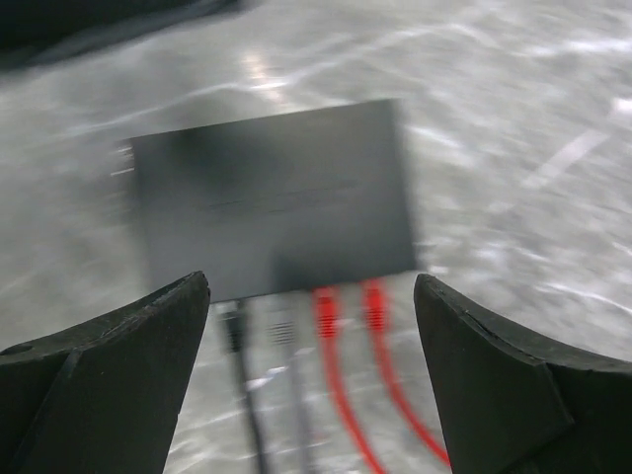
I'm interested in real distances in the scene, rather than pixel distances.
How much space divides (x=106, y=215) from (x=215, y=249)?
0.073m

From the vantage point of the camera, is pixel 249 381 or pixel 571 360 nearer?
pixel 571 360

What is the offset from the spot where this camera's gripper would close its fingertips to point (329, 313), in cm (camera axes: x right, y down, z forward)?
(0.9, 3.0, 9.3)

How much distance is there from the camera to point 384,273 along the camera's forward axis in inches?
9.44

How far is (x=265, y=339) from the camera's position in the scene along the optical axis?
245 mm

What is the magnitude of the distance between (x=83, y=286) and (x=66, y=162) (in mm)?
79

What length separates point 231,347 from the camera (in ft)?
0.803

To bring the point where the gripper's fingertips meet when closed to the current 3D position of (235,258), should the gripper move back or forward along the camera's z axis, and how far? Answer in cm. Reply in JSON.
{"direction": "forward", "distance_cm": 8.8}

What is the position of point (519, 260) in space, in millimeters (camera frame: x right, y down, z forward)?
(126, 16, 248)

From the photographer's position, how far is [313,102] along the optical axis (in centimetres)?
24.3

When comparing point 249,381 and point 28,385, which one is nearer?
point 28,385

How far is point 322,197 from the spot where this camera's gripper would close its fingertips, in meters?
0.101

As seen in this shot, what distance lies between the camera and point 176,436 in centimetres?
24.5

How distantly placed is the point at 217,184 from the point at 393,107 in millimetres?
120

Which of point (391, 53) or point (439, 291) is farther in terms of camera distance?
point (391, 53)

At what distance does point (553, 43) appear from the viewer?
0.246 m

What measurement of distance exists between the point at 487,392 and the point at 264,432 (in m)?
0.202

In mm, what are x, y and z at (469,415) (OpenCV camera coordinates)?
(35, 43, 92)

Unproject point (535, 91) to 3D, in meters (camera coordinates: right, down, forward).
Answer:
(0.136, -0.092, 0.247)

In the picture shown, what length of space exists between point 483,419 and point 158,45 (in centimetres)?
26.2

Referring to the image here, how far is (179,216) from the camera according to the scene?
0.240 metres

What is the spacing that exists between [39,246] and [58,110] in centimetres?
8.6

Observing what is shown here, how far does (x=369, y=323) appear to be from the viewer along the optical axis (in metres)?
0.246

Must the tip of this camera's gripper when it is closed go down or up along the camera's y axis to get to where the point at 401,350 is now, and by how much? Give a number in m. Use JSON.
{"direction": "down", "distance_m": 0.055}

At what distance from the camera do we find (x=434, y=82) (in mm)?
245

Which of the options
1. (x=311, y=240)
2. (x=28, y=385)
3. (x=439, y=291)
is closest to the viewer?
(x=28, y=385)

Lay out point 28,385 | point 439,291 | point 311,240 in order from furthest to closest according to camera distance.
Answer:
1. point 311,240
2. point 439,291
3. point 28,385
